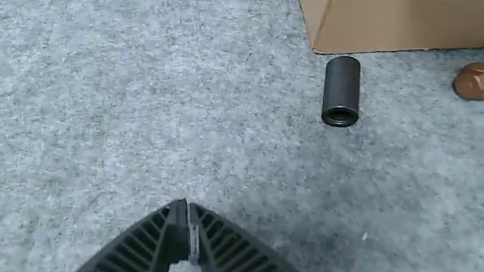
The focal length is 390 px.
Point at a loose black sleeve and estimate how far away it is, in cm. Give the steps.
Position in the image: (341, 90)
Endpoints: (339, 126), (342, 56)
Span in the image = sqrt((342 - 339)^2 + (126 - 56)^2) = 70 px
Real span ≈ 3.8 cm
Depth = focal length * real span / span in the image = 390 * 3.8 / 70 = 21.2 cm
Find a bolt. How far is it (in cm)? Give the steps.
Position in the image: (473, 80)
Endpoints: (471, 63), (471, 100)
Span in the image = 100 - 63 = 37 px
Real span ≈ 1.9 cm
Depth = focal length * real span / span in the image = 390 * 1.9 / 37 = 20.0 cm
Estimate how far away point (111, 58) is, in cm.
22.9
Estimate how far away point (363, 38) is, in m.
0.222
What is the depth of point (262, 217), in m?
0.182
